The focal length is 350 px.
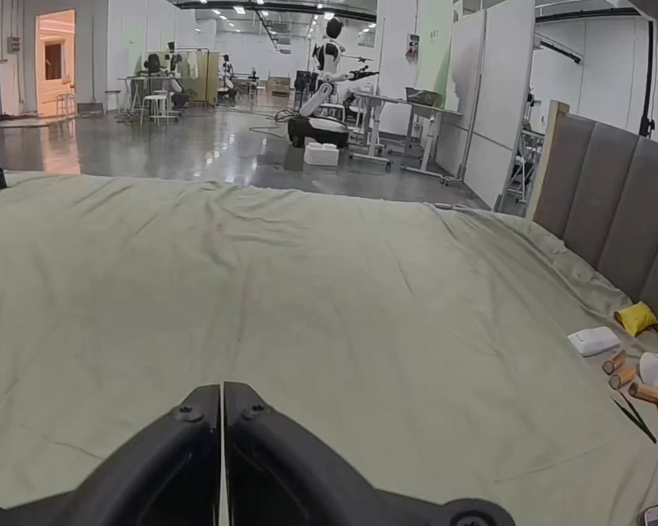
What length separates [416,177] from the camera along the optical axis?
3.537 meters

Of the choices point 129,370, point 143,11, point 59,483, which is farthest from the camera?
point 143,11

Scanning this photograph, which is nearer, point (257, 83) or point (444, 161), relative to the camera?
point (444, 161)

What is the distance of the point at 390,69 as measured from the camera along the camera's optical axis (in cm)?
502.4

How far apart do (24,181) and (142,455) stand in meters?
1.075

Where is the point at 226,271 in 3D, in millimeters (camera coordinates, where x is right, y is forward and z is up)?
(-155, 517, -14)

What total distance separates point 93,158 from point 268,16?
15.610 ft

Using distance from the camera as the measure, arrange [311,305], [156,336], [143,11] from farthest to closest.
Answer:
[143,11]
[311,305]
[156,336]

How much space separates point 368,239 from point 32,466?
0.659 m

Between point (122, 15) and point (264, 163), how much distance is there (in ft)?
16.494

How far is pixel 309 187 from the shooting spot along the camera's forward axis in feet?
8.904

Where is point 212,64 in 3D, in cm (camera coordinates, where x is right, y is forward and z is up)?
(-196.2, 545.1, 366.3)

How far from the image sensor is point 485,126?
2839mm

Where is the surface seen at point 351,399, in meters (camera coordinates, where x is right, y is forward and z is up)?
(0.029, 0.353, -0.141)

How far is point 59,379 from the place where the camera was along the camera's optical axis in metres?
0.267

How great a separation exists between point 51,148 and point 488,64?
15.692ft

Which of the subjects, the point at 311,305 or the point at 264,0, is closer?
the point at 311,305

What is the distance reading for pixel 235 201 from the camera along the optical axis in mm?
789

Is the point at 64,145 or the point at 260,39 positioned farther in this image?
the point at 260,39

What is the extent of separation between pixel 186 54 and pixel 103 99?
5.946ft

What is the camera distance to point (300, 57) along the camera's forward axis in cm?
580.1

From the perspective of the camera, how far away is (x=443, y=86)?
329.3 cm

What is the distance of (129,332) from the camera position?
1.167ft
